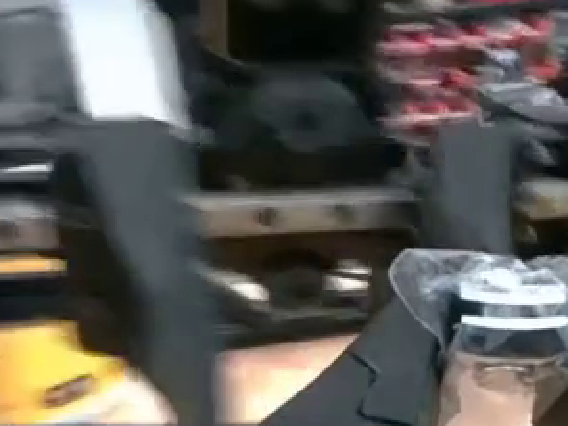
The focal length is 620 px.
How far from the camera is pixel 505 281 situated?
88mm

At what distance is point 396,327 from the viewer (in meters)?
0.082

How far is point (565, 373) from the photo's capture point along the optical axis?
7.1 cm

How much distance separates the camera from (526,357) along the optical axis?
7.9cm

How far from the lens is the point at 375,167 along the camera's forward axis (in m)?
0.172

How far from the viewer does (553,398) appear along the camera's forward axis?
76mm

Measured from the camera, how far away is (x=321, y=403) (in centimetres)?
6.4
